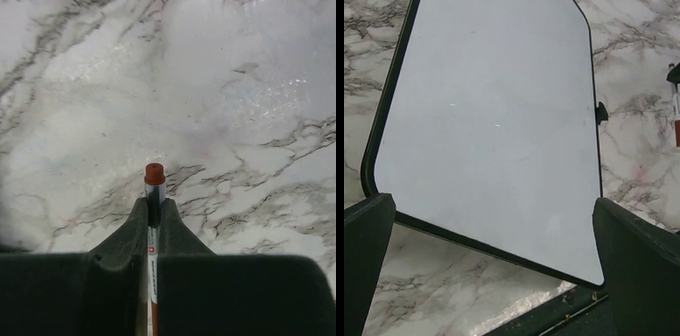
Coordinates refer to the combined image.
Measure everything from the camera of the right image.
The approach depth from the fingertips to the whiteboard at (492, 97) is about 14.1 cm.
